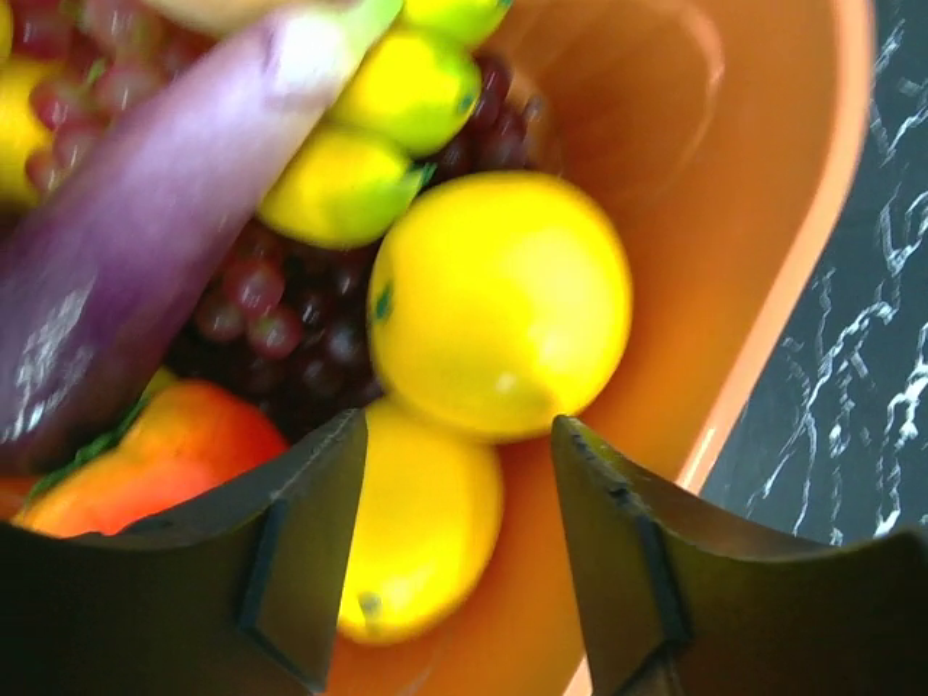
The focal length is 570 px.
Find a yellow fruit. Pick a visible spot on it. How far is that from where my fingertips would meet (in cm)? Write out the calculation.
Where the fingertips would meet: at (458, 426), depth: about 14.9 cm
Yellow fruit: at (500, 297), depth: about 14.0 cm
Forward = object depth - fingertip depth = 14.0 - 14.9 = -0.9 cm
Right of the fingertips: about 1.1 cm
Down from the fingertips: about -3.3 cm
Total distance = sqrt(forward^2 + right^2 + down^2) = sqrt((-0.9)^2 + 1.1^2 + (-3.3)^2) = 3.6 cm
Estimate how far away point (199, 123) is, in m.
0.14
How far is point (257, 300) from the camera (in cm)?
18.2
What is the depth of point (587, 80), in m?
0.21
